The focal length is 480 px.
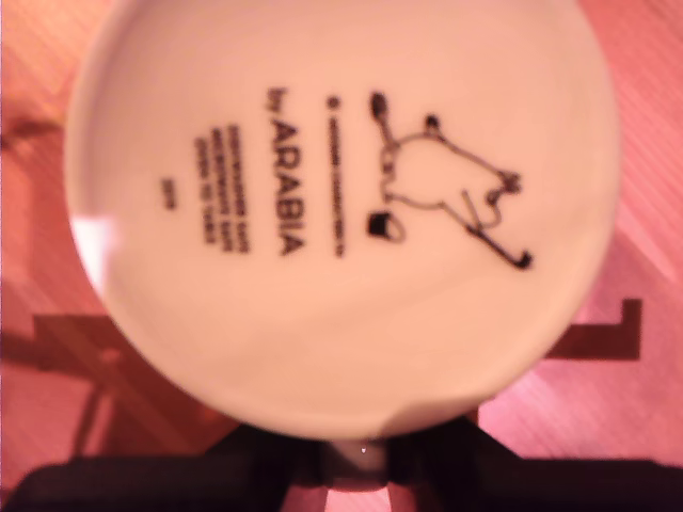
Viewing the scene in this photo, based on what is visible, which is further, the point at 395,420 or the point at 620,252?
the point at 620,252

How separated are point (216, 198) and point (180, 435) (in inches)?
4.52

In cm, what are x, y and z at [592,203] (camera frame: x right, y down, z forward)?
(3.0, -0.6, 5.9)

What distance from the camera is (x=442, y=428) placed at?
87mm

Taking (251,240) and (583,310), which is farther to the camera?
(583,310)

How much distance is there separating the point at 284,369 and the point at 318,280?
1.2cm

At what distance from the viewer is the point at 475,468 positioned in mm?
57

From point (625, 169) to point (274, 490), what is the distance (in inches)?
4.95

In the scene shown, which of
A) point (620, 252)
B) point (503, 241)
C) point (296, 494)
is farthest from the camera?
point (620, 252)

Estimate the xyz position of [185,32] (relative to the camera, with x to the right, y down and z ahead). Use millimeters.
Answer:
(-20, -27, 59)

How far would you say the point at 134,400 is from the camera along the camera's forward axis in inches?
5.93

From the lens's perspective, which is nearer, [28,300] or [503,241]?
[503,241]

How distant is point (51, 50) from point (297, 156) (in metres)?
0.125

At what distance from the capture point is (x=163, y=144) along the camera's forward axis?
0.061m

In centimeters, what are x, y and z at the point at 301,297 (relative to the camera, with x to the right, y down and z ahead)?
(-0.6, 0.5, 6.1)

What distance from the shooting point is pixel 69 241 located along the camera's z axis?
0.147 metres

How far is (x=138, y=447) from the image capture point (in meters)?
0.152

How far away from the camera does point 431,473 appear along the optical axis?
7.5 centimetres

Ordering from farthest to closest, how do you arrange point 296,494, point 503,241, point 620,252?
point 620,252 → point 296,494 → point 503,241

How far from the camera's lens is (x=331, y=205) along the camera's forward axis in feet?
0.198

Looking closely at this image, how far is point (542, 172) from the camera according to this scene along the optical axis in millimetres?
58

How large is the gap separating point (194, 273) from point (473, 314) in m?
0.035
